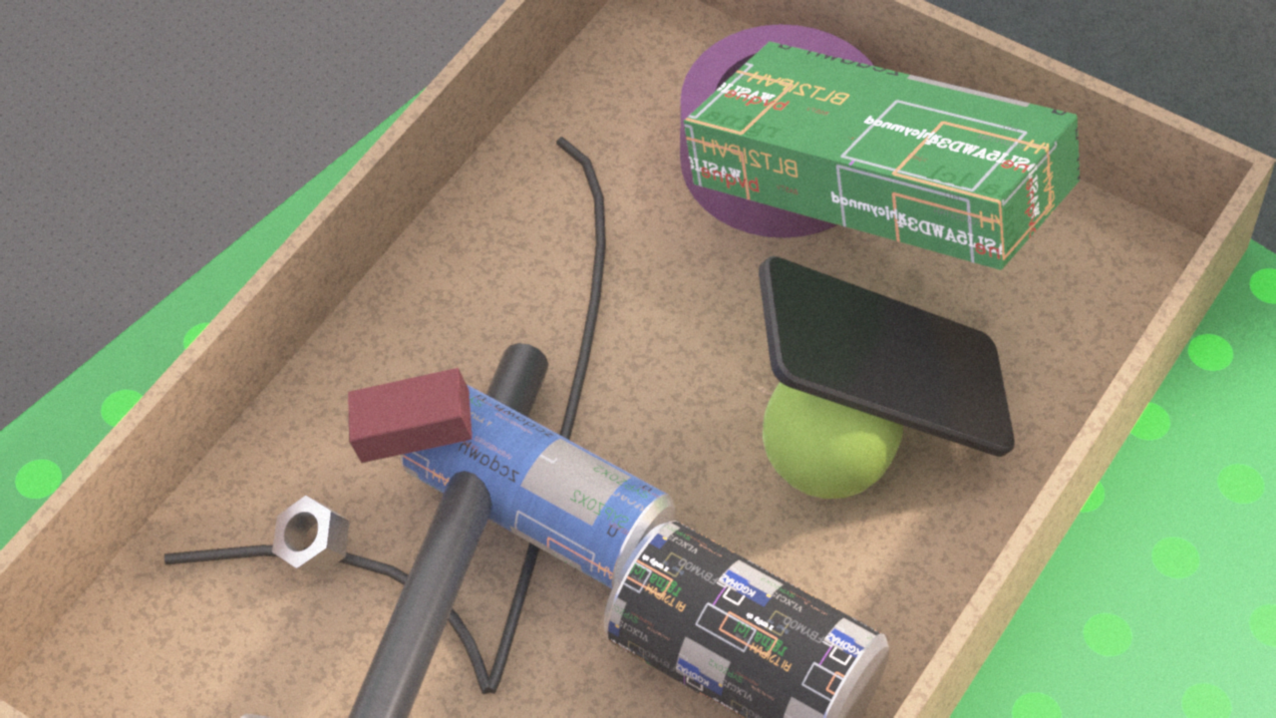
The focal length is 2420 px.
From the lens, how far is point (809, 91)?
1.25 m

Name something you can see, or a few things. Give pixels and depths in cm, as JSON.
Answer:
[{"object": "box", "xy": [885, 153], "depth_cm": 119.4}]

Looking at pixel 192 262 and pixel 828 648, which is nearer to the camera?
pixel 828 648

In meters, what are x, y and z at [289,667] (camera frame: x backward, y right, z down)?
(-1.169, -0.169, 0.149)

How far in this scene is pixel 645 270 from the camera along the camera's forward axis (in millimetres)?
1303

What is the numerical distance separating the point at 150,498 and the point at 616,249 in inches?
11.22

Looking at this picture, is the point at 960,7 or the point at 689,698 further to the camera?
the point at 960,7

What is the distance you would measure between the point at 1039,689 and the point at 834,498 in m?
0.14

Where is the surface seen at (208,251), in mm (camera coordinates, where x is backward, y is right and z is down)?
(-2356, -418, -104)

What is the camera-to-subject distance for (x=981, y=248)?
117.1cm

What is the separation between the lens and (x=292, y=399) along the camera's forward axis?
4.129 feet

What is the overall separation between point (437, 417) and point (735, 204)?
0.24 m

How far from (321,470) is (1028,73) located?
43.1 centimetres

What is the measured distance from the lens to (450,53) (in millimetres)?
2500

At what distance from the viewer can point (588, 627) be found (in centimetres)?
118.0

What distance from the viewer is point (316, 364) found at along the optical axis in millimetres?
1271

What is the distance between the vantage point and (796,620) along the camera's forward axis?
43.56 inches
